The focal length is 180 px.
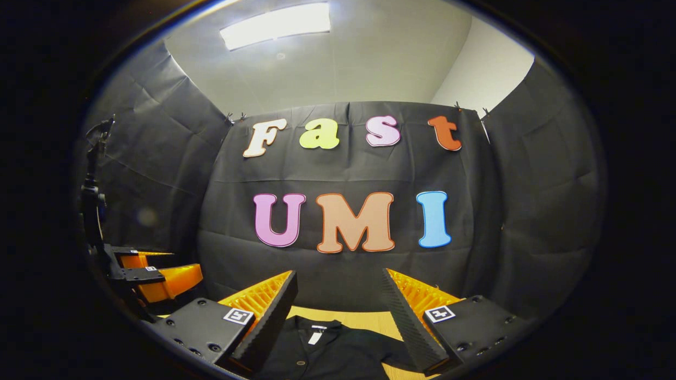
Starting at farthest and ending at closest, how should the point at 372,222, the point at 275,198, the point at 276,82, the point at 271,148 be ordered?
1. the point at 276,82
2. the point at 271,148
3. the point at 275,198
4. the point at 372,222

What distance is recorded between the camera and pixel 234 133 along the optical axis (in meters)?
1.16

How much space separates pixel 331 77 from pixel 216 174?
1841 mm

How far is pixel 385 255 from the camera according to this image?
2.412 ft

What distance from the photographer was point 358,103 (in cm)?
111.2

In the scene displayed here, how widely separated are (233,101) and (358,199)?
2.53 meters

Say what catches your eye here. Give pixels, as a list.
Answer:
- garment (327, 355)
- pale ceiling (360, 64)

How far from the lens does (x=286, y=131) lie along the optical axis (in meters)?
1.07

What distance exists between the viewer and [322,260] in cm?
76.3

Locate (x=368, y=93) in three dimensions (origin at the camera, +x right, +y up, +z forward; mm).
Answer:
(424, 1523, 2128)

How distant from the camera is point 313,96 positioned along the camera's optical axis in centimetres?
217.8

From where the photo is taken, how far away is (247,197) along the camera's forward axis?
93.3cm

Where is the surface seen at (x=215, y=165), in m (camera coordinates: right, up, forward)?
(-0.880, 0.226, 1.065)

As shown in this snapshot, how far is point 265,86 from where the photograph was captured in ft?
6.14

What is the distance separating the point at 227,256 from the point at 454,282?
1.24 meters

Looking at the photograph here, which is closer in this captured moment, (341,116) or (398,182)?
(398,182)

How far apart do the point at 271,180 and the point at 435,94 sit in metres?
2.53

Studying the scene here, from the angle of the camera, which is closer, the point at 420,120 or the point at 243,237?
the point at 243,237
